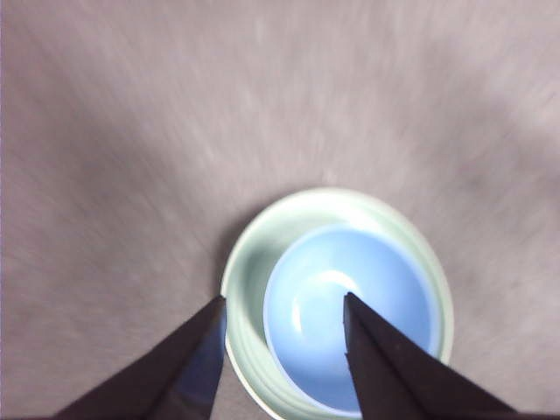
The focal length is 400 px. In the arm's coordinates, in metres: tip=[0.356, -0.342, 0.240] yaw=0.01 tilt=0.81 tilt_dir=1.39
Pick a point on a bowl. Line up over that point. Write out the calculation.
Bowl: pixel (306, 319)
Going straight down, the gripper lands at: (237, 358)
Gap right in the picture ≈ 0.058 m
Gap up in the picture ≈ 0.032 m
Picture right, in the arm's axes = (cos(yaw), sin(yaw)) = (cos(0.01), sin(0.01)) = (1.000, 0.010)
Picture up, in the arm's axes = (-sin(yaw), cos(yaw)) = (-0.010, 1.000)
Move = gap right × picture right + gap up × picture up = 0.058 × (1.000, 0.010) + 0.032 × (-0.010, 1.000) = (0.058, 0.033) m
New position = tip + move = (0.356, -0.342) + (0.058, 0.033) = (0.414, -0.309) m
Length of the move = √(0.058² + 0.033²) = 0.067 m
Lined up already (within 0.02 m)? 0.067 ≥ 0.02, so no
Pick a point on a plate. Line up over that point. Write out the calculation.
Plate: pixel (249, 272)
Going straight down, the gripper lands at: (237, 358)
Gap right in the picture ≈ 0.007 m
Gap up in the picture ≈ 0.068 m
Picture right, in the arm's axes = (cos(yaw), sin(yaw)) = (cos(0.01), sin(0.01)) = (1.000, 0.010)
Picture up, in the arm's axes = (-sin(yaw), cos(yaw)) = (-0.010, 1.000)
Move = gap right × picture right + gap up × picture up = 0.007 × (1.000, 0.010) + 0.068 × (-0.010, 1.000) = (0.006, 0.068) m
New position = tip + move = (0.356, -0.342) + (0.006, 0.068) = (0.362, -0.274) m
Length of the move = √(0.006² + 0.068²) = 0.068 m
Lined up already (within 0.02 m)? 0.068 ≥ 0.02, so no
